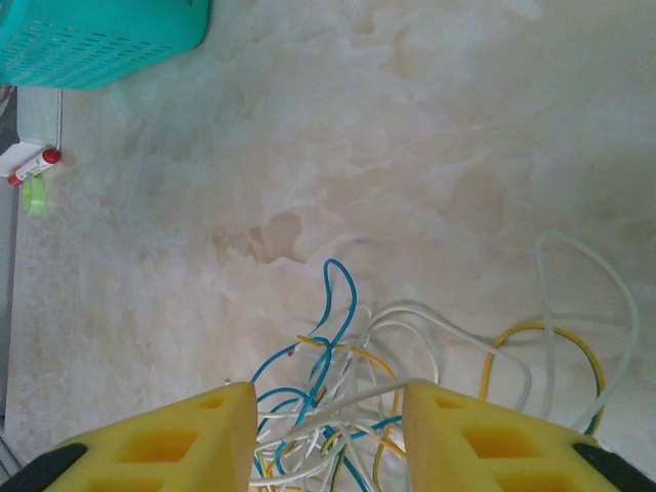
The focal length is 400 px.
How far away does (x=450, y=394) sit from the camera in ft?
0.270

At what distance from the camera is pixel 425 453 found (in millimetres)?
74

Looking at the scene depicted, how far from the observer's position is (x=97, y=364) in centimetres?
35.4

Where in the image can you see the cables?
(359,390)

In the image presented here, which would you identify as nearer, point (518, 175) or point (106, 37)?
point (518, 175)

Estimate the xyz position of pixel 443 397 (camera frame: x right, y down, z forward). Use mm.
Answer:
(23, 30, 81)

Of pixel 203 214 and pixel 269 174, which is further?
pixel 203 214

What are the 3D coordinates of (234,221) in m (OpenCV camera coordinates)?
(-0.055, -0.017, 0.237)

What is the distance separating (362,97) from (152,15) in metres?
0.137

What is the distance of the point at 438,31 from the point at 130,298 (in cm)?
28.4

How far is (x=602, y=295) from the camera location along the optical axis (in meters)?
0.121

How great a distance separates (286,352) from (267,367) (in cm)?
1.8

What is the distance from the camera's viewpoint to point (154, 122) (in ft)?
0.996

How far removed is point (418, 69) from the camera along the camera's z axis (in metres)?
0.163

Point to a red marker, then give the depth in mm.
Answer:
(31, 165), 451 mm

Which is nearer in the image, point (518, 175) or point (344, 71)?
point (518, 175)

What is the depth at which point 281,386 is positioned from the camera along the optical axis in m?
0.207

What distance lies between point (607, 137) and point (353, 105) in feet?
0.334

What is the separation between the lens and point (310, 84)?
202mm
